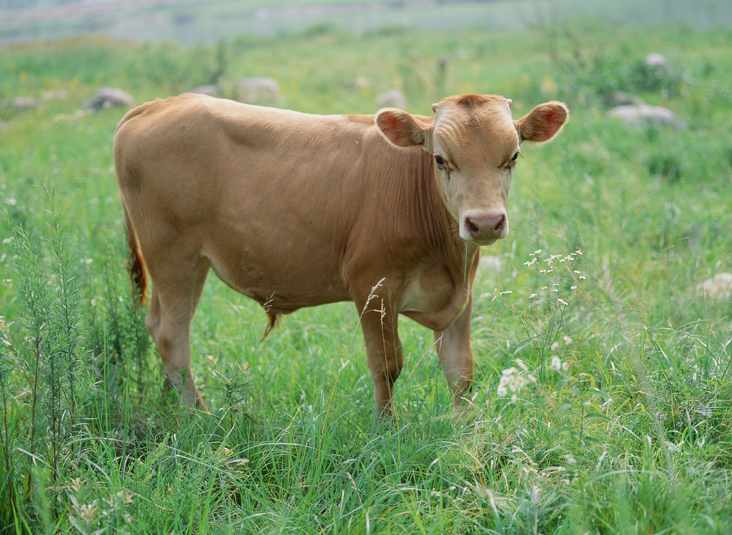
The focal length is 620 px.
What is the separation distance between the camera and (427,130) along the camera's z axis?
10.5 ft

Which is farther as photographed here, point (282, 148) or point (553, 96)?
point (553, 96)

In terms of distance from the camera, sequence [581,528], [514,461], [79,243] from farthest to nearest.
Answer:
[79,243]
[514,461]
[581,528]

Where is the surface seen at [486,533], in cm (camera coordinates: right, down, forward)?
(47, 103, 240)

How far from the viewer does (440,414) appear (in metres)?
3.20

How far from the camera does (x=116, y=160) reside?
386 cm

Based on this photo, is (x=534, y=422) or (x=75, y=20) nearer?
(x=534, y=422)

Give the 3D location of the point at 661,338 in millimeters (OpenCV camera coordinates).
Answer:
(1722, 412, 3615)

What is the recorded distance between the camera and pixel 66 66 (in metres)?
19.2

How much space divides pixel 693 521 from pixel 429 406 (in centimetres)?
134

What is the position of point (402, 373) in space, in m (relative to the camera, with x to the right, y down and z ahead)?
(0.23, 0.65, 3.81)

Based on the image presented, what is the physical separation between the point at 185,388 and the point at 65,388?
906 mm

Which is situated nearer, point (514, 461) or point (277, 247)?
point (514, 461)

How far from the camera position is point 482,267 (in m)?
5.05

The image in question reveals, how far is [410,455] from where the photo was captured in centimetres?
286

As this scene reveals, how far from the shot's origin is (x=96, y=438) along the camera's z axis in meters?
2.95

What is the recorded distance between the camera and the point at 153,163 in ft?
12.0

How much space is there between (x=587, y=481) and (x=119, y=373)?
271cm

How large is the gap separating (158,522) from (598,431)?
1938 millimetres

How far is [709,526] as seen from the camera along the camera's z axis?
7.09 feet

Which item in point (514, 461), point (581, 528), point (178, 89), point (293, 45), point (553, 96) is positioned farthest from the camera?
point (293, 45)

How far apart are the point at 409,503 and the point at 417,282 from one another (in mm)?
1157

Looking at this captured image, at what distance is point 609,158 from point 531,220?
9.98ft
